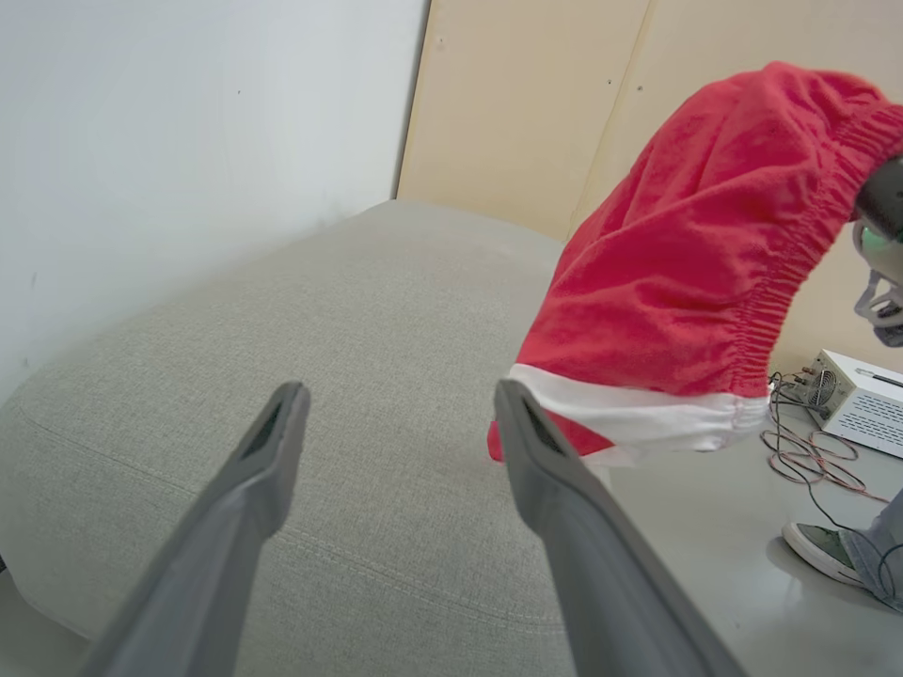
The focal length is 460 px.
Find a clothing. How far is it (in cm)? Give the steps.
Pixel: (696, 250)
Edge pixels: (598, 451), (813, 72)
Apparent span = √((813 − 598)² + (451 − 72)²) = 436 px
True span ≈ 16.3 cm
Depth = focal length × true span / apparent span = 460 × 16.3 / 436 = 17.2 cm
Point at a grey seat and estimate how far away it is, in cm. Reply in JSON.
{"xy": [383, 313], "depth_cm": 53.7}
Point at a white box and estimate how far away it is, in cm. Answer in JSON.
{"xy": [889, 417], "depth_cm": 111.3}
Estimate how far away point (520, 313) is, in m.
0.609
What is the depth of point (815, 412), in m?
1.258
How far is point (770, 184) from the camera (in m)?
0.150
